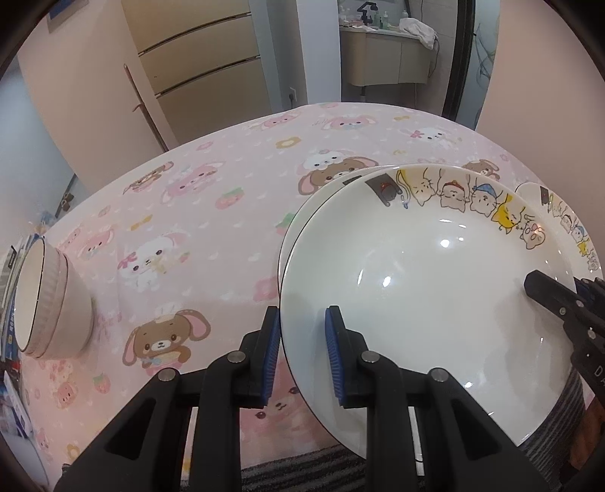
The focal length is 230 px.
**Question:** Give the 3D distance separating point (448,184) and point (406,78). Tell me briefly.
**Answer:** Best guess: 174.5 centimeters.

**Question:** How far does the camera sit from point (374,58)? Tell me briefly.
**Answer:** Looks like 102.4 centimeters.

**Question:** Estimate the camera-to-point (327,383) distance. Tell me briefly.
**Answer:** That's 10.1 centimeters.

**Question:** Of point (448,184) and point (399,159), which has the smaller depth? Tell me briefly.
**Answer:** The nearer one is point (448,184).

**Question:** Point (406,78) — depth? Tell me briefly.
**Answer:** 121.8 centimeters or so.

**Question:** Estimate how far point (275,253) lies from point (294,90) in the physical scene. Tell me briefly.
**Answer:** ~147.0 centimeters

